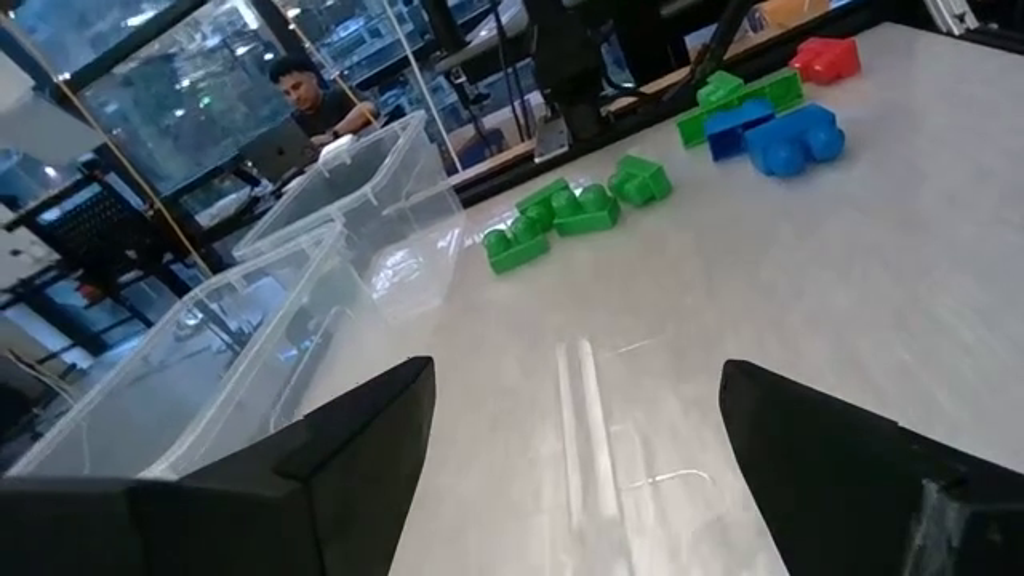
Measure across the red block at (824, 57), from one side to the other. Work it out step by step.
Physical size: about 4.8 cm
Edge pixels: (824, 39), (824, 84)
Size in pixels = 84 - 39 = 45 px
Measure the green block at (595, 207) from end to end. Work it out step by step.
Physical size: about 6.5 cm
Edge pixels: (555, 215), (618, 203)
Size in pixels = sqrt((618 - 555)^2 + (215 - 203)^2) = 64 px
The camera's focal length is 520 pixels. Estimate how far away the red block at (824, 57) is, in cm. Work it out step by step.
Depth = focal length * physical size / size in pixels = 520 * 4.8 / 45 = 55.5 cm
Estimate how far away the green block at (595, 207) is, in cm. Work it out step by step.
Depth = focal length * physical size / size in pixels = 520 * 6.5 / 64 = 52.8 cm
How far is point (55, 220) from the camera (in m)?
2.160
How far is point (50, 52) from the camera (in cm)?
308.5
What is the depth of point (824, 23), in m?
0.618
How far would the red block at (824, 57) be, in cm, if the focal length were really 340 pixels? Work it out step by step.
Depth = focal length * physical size / size in pixels = 340 * 4.8 / 45 = 36.3 cm
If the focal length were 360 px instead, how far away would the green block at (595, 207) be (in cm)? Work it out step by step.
Depth = focal length * physical size / size in pixels = 360 * 6.5 / 64 = 36.6 cm
